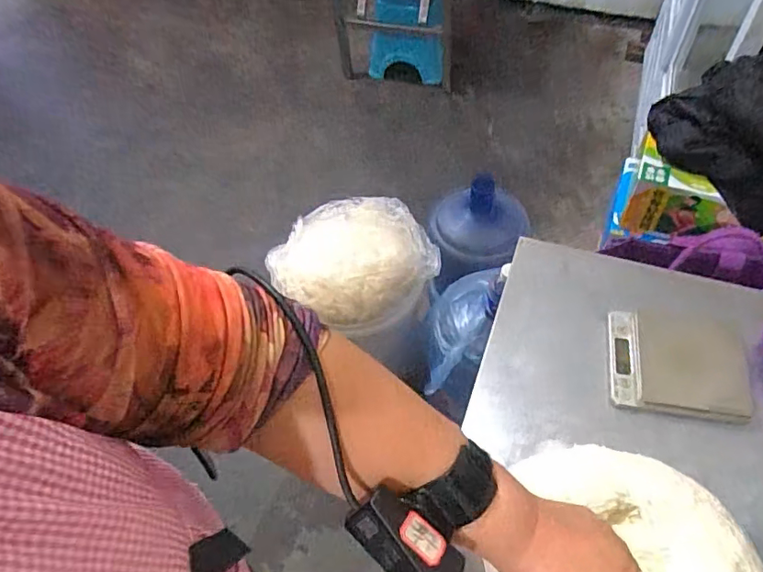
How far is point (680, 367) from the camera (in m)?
0.51
